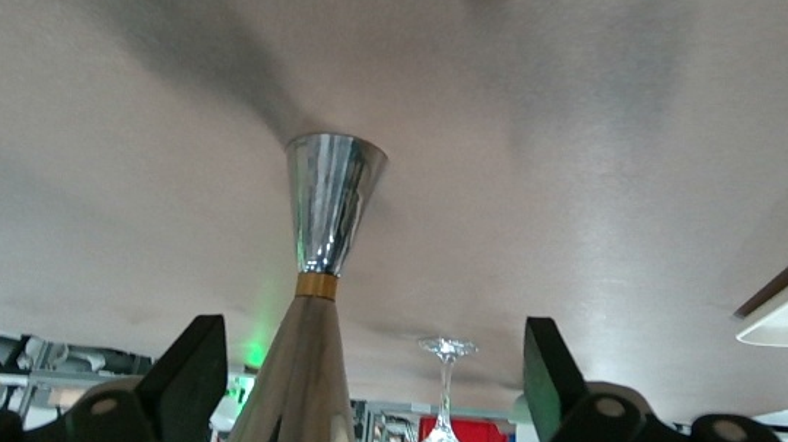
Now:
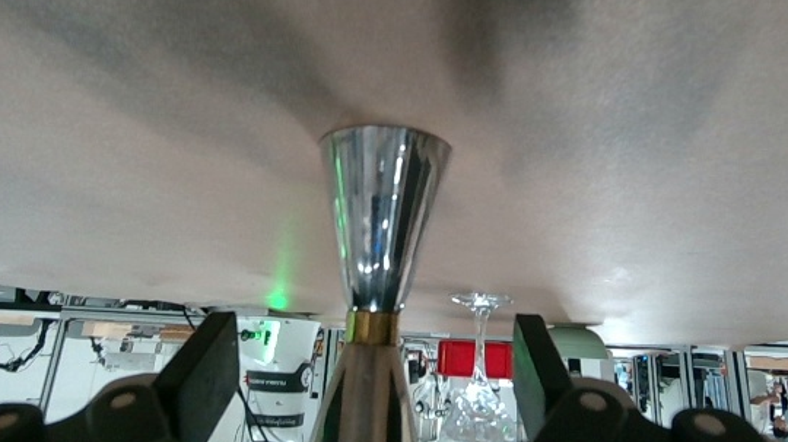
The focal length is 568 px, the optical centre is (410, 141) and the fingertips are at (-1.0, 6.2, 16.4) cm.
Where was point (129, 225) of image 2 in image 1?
[122, 241]
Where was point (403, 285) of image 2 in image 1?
[343, 254]
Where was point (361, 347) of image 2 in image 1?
[305, 303]
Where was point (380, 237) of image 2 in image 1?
[327, 212]
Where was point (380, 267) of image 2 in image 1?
[326, 236]
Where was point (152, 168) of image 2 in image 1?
[151, 174]
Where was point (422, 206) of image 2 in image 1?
[360, 198]
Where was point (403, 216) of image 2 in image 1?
[346, 201]
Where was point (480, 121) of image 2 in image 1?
[416, 129]
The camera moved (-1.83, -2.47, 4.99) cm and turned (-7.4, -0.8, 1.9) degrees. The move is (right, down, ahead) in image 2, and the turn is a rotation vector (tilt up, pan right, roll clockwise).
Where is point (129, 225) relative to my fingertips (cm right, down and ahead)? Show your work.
Match in image 1: (122, 241)
Lens distortion: small
Corrected for the turn = (122, 241) rotated by (7.4, 0.8, -1.9) degrees = (138, 175)
Parallax in y = 175 − 225 = -50 px
Pixels from centre = 175 − 141 = 34 px
Depth = (focal length × move down − pixels from centre × move ahead) / parallax = (568 × (-2.47) − 34 × 4.99) / (-50) = (-1402.96 − 169.66) / (-50) = -1572.62 / (-50) = 31.5 cm
Right of the camera ≈ -15.8 cm
Down from the camera ≈ 4.7 cm
Offset = (right, down, depth) − fingertips = (-15.8, 4.7, 31.5) − (-1.0, 6.2, 16.4) = (-14.8, -1.5, 15.1) cm
Is that point where the fingertips would close? no
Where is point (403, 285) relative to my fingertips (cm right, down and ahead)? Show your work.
Match in image 1: (343, 254)
Lens distortion: small
Corrected for the turn = (343, 254) rotated by (7.4, 0.8, -1.9) degrees = (355, 181)
Parallax in y = 181 − 285 = -104 px
Pixels from centre = 181 − 141 = 40 px
Depth = (focal length × move down − pixels from centre × move ahead) / parallax = (568 × (-2.47) − 40 × 4.99) / (-104) = (-1402.96 − 199.6) / (-104) = -1602.56 / (-104) = 15.4 cm
Right of the camera = (x − centre x) × depth / focal length = (403 − 410) × 15.4 / 568 = -0.2 cm
Down from the camera = (y − centre y) × depth / focal length = (285 − 141) × 15.4 / 568 = 3.9 cm
Offset = (right, down, depth) − fingertips = (-0.2, 3.9, 15.4) − (-1.0, 6.2, 16.4) = (0.8, -2.3, -1.0) cm
Is that point where the fingertips would close? no
